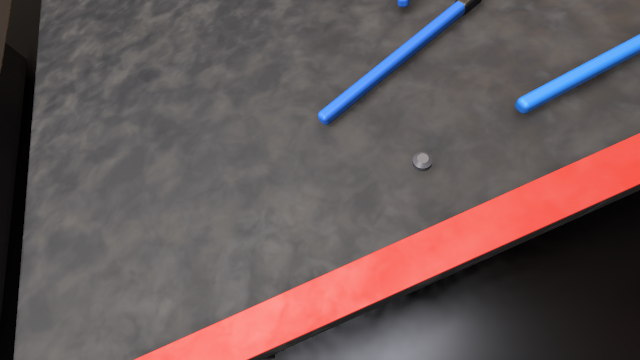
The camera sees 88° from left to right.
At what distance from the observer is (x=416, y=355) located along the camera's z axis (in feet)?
3.124

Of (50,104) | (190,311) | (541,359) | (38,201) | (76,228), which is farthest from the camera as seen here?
(541,359)

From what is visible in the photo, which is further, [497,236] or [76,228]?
[76,228]

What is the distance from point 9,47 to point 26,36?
300mm

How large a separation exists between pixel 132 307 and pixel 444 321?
0.860m

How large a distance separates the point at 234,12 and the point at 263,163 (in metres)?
0.354

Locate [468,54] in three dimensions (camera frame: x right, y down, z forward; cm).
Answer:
(21.8, -18.4, 48.7)

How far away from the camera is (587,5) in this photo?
0.483m

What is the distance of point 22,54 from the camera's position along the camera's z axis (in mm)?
2060

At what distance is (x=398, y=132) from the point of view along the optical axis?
45.2cm

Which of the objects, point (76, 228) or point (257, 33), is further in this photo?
point (257, 33)

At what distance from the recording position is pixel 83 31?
71.6 centimetres

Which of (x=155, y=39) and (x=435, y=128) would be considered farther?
(x=155, y=39)

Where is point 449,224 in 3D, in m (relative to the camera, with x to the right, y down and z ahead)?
(0.147, 0.051, 0.377)

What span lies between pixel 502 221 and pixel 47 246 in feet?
2.009

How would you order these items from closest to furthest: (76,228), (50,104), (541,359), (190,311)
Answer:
1. (190,311)
2. (76,228)
3. (50,104)
4. (541,359)

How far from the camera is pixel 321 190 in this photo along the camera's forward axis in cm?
43.7

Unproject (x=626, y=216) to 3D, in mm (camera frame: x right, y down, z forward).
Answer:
(925, 110, 1003)

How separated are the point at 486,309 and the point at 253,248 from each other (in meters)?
0.842

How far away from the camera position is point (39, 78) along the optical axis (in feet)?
2.205

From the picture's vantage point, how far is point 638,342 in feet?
2.847

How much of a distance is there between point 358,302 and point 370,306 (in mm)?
22

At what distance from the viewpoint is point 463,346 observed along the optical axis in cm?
94.0
